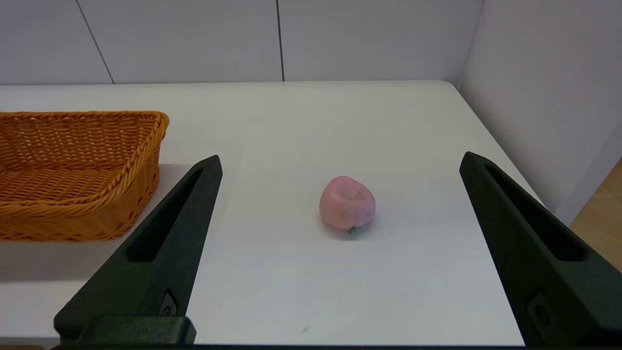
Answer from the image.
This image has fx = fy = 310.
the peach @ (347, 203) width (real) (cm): 5.9
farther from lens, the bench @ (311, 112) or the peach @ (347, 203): bench
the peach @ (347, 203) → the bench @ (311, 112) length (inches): 11.9
